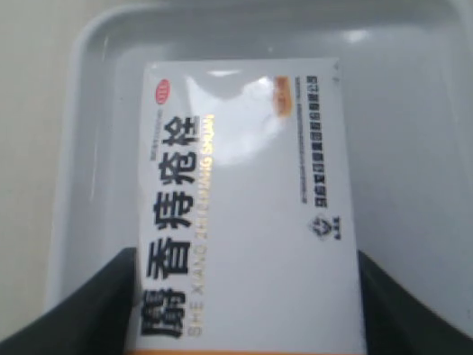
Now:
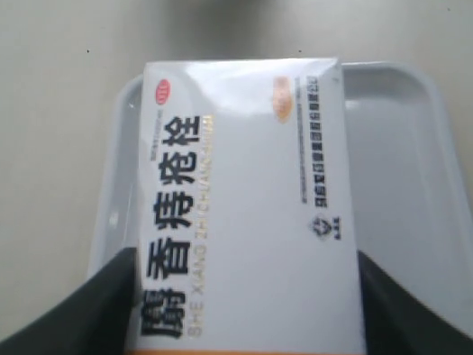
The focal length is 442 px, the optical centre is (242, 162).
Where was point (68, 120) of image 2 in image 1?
[18, 75]
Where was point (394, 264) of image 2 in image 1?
[422, 231]
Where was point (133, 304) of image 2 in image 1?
on the gripper
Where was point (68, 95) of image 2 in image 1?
[17, 45]
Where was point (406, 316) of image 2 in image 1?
on the gripper
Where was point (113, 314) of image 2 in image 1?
on the gripper
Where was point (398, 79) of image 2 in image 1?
out of view
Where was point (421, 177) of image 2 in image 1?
[453, 121]
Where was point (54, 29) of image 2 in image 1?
out of view
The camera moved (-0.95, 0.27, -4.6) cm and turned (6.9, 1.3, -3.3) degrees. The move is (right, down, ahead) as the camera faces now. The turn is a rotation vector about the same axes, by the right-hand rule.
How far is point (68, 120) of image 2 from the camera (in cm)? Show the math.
In image 1: (18, 75)
Lens distortion: small
Corrected for the turn = (18, 75) rotated by (-6.9, -1.3, 3.3) degrees = (13, 116)
Parallax in x = 13 − 68 = -55 px
Pixels from centre = 13 − 242 = -229 px
Depth = (focal length × move right − pixels from centre × move ahead) / parallax = (442 × (-0.95) − (-229) × (-4.6)) / (-55) = (-419.9 − 1053.4) / (-55) = -1473.3 / (-55) = 26.8 cm
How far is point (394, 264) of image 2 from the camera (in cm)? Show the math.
In image 1: (422, 231)
Lens distortion: small
Corrected for the turn = (422, 231) rotated by (-6.9, -1.3, 3.3) degrees = (409, 296)
Parallax in y = 296 − 264 = 32 px
Pixels from centre = 296 − 162 = 134 px
Depth = (focal length × move down − pixels from centre × move ahead) / parallax = (442 × 0.27 − 134 × (-4.6)) / 32 = (119.34 − (-616.4)) / 32 = 735.74 / 32 = 23.0 cm
